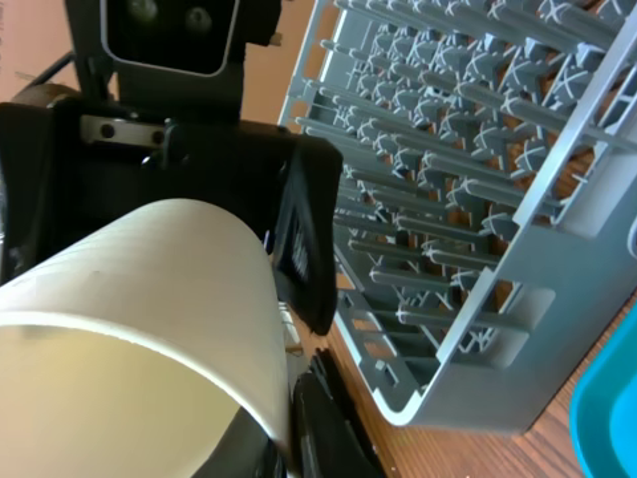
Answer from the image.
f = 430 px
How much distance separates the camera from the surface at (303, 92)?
62.6 centimeters.

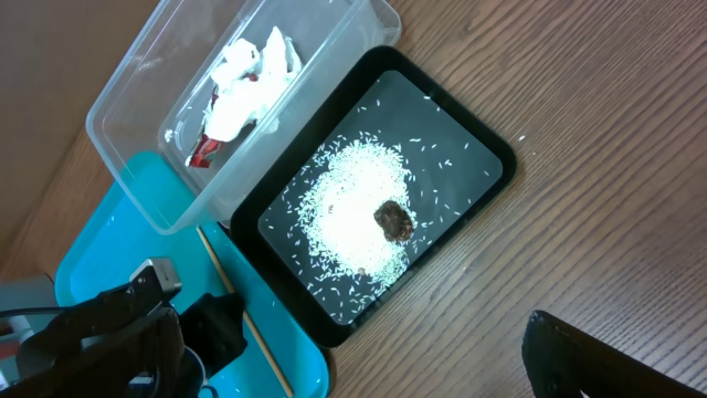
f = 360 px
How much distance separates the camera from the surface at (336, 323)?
40.0 centimeters.

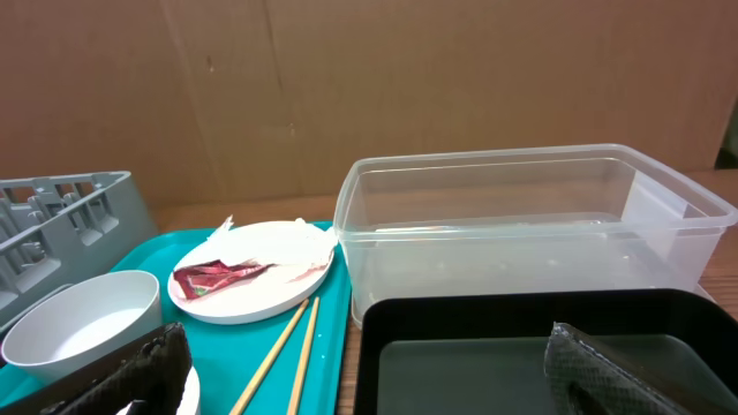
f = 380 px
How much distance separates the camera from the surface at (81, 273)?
42.6 centimeters.

